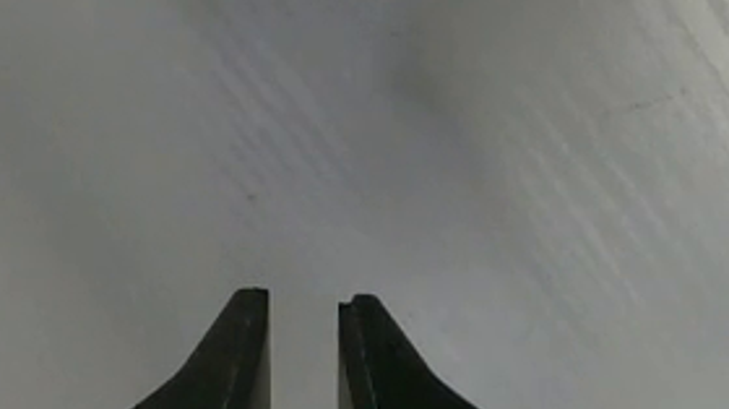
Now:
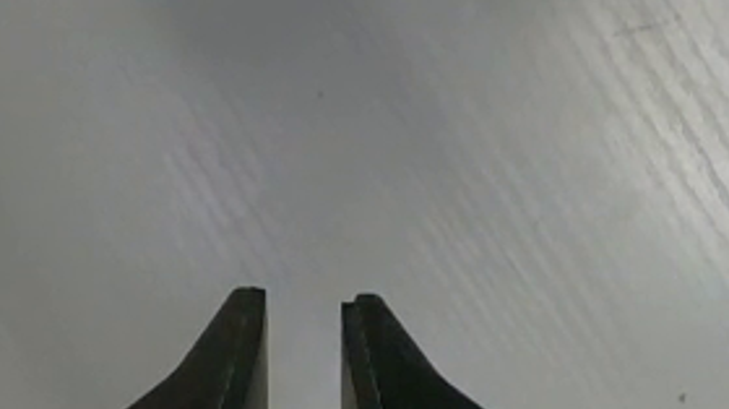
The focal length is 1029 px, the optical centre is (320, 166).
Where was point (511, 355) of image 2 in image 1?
out of view
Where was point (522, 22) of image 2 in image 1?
[485, 104]
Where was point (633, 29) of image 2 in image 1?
[628, 107]
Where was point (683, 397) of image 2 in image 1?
out of view
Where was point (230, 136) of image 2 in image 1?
[150, 247]
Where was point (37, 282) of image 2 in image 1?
out of view
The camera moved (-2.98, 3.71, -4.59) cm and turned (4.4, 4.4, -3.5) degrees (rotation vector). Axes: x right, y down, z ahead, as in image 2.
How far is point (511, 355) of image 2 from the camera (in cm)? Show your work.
Same point in image 1: out of view, so can't triangulate
Depth by eye ≈ 25.7 cm
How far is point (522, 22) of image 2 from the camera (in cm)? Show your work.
Same point in image 1: (485, 104)
Lens distortion: small
With the camera's turn undone = (485, 104) rotated by (-4.4, -4.4, 3.5) degrees = (406, 191)
Parallax in y = 191 − 22 = 169 px
Pixels from centre = 191 − 166 = 25 px
Depth = (focal length × move down − pixels from centre × move ahead) / parallax = (1029 × 3.71 − 25 × (-4.59)) / 169 = (3817.59 − (-114.75)) / 169 = 3932.34 / 169 = 23.3 cm
